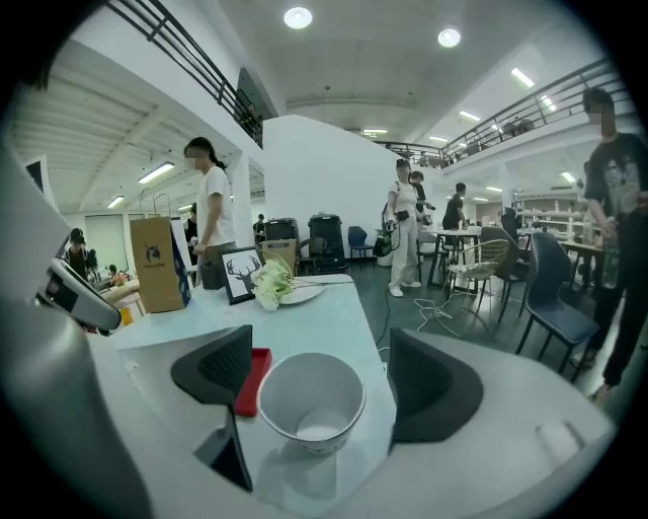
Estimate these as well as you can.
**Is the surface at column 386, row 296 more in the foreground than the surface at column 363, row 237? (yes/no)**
Yes

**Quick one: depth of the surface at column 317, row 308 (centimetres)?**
Looks like 35cm.

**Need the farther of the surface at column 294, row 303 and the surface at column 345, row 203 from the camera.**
It's the surface at column 345, row 203.

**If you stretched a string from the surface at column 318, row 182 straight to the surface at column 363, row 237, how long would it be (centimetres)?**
I get 144cm.

